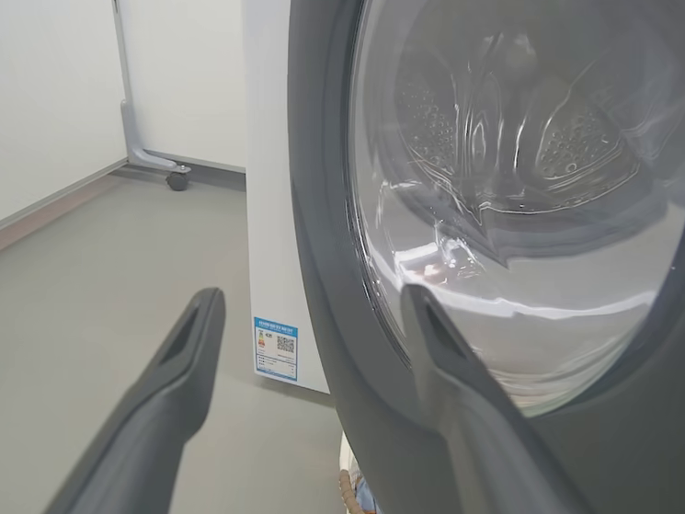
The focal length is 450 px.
Question: need distance the surface at (5, 14) to the surface at (214, 439)
Measure in cm. Leave out the unit.
Answer: 76.2

Question: is the surface at (156, 208) closer than 210 cm to the camera
Answer: Yes.

Question: Guess how far the surface at (88, 182) is from the lens. Measure in cm. Leave out the unit.
Answer: 96.1

Question: How far into the scene is the surface at (216, 266), counting from the camera (cm)? Leave out the unit.
Answer: 83.4

Question: Which is closest to the camera between the surface at (5, 14) and the surface at (202, 172)?
Answer: surface at (5, 14)

Question: I need to know which of the surface at (214, 439) and the surface at (58, 1) is farther from the camera.
Answer: surface at (58, 1)

